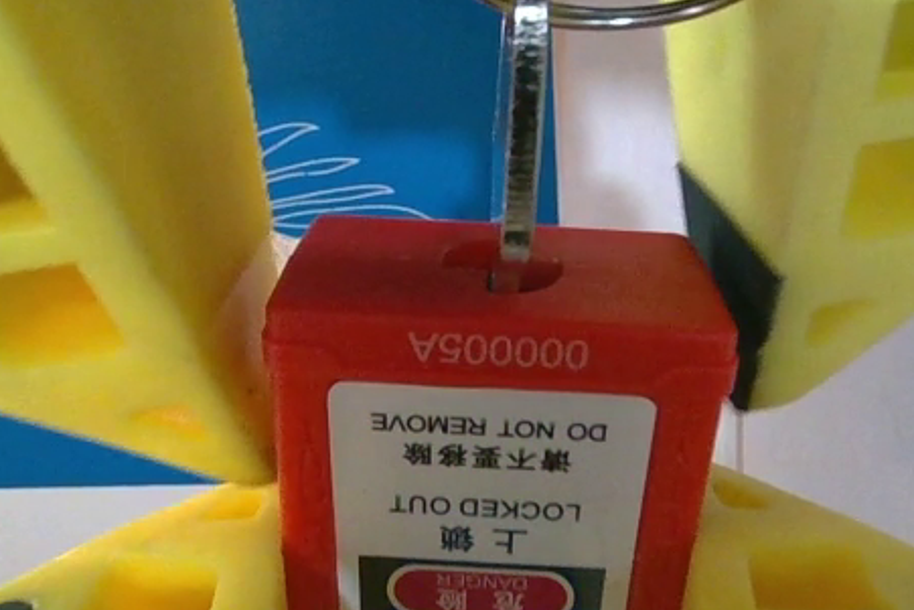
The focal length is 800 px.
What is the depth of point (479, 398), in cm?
6.5
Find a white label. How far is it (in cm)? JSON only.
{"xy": [487, 507], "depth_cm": 6.9}
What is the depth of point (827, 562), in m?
0.07
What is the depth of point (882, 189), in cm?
6.2
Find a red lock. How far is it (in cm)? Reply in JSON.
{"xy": [497, 456], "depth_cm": 6.7}
